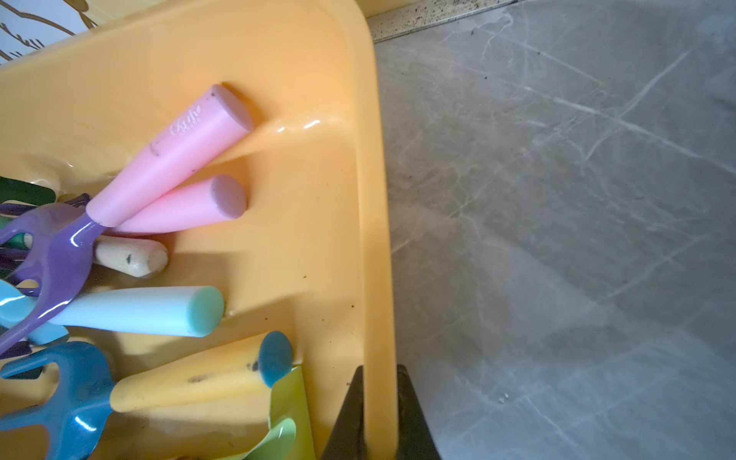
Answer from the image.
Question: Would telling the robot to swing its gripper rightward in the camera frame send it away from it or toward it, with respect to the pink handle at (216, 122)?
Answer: away from it

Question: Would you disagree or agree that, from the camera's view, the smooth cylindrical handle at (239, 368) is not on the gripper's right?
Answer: agree

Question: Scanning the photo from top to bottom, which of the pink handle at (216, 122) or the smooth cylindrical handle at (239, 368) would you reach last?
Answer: the smooth cylindrical handle

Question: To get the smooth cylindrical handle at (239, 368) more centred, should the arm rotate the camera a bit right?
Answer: no

